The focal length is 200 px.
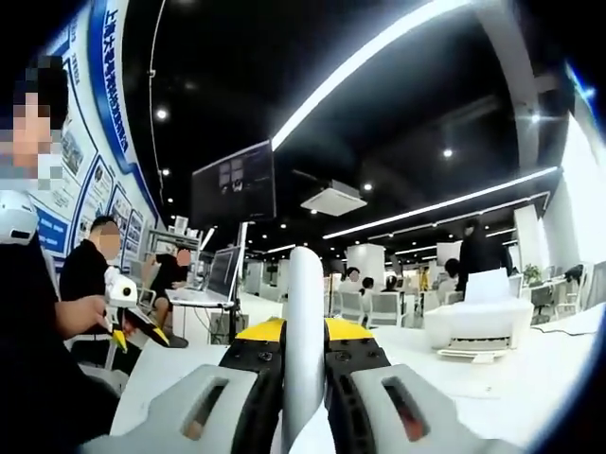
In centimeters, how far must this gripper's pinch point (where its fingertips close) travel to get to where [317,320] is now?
4.0

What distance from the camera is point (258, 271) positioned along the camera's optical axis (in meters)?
4.004

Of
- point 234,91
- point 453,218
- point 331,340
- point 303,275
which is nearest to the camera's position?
point 331,340

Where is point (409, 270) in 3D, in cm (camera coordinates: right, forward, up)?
(312.6, 522.3, -121.7)

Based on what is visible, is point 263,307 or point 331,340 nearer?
point 331,340

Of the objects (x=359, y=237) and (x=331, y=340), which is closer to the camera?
(x=331, y=340)

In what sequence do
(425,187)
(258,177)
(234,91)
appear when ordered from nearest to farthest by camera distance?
1. (258,177)
2. (234,91)
3. (425,187)

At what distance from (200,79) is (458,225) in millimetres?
6749

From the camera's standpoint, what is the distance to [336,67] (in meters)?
1.197

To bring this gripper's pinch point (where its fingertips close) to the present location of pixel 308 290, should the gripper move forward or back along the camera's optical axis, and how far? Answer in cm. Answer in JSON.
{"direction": "back", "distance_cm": 2.0}

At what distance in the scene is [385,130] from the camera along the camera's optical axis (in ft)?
7.356

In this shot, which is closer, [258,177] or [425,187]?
[258,177]

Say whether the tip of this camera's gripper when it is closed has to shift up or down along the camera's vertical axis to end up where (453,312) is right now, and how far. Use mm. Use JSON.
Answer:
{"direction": "down", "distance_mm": 225}

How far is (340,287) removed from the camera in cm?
354.4

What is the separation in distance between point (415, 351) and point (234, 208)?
956 mm

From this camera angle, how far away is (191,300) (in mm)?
643

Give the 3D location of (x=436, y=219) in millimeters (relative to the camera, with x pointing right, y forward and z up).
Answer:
(3611, 4538, 271)

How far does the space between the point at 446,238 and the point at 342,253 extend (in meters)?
3.528

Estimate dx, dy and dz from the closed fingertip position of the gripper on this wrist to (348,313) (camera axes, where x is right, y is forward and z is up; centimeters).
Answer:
(73.2, 289.4, -132.3)

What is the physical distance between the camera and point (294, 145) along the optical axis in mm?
2696

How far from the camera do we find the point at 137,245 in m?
3.079

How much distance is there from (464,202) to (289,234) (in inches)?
185.39

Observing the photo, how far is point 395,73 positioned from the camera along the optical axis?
1423 mm

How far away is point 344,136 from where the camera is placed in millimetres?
2466

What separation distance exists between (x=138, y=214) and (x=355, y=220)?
500.4 cm

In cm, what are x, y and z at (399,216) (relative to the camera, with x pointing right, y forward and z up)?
(221.2, 425.2, 32.0)

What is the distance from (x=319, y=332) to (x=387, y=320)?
2.778 metres
